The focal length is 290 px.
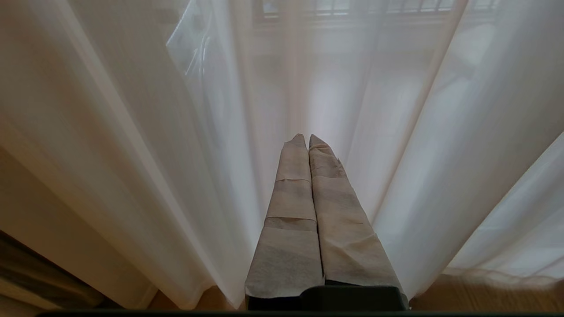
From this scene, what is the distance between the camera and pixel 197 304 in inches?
41.64

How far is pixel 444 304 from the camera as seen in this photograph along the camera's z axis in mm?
1042

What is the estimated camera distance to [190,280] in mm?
1013

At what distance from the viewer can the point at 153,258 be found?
842 mm
